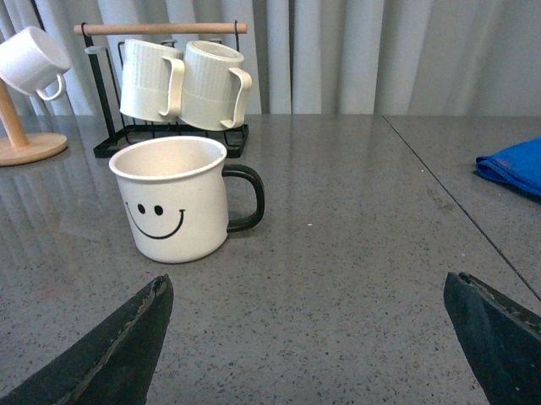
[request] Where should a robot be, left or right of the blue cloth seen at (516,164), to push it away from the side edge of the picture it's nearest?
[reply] Right
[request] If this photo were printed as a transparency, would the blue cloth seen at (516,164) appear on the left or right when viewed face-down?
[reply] Left
